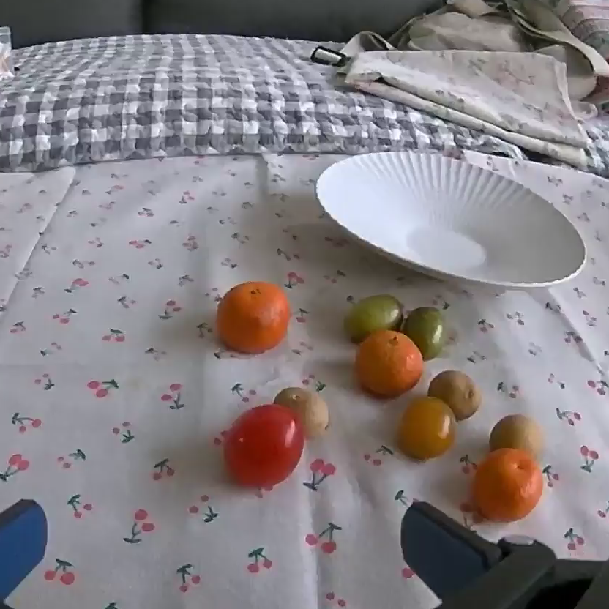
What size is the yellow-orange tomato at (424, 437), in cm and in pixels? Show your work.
Physical size ≈ 3.2 cm
Opposite edges: (419, 460), (434, 397)
Size in pixels = √((434 - 419)² + (460 - 397)²) = 65 px
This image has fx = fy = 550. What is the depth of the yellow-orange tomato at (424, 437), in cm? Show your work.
Depth = focal length × physical size / size in pixels = 550 × 3.2 / 65 = 27.1 cm
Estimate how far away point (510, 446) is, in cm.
24.2
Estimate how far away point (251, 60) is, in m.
0.672
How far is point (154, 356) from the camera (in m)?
0.319
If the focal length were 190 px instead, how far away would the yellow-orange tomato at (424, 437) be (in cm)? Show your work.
Depth = focal length × physical size / size in pixels = 190 × 3.2 / 65 = 9.4 cm
